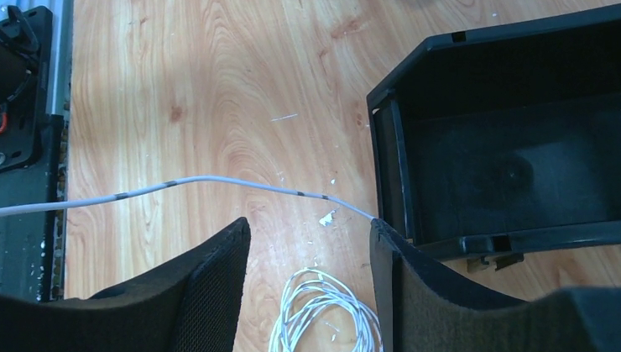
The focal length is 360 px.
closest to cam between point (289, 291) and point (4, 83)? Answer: That would be point (289, 291).
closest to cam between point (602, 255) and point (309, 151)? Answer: That would be point (602, 255).
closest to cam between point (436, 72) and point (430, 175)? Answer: That would be point (436, 72).
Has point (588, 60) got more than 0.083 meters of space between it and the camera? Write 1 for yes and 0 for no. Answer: 1
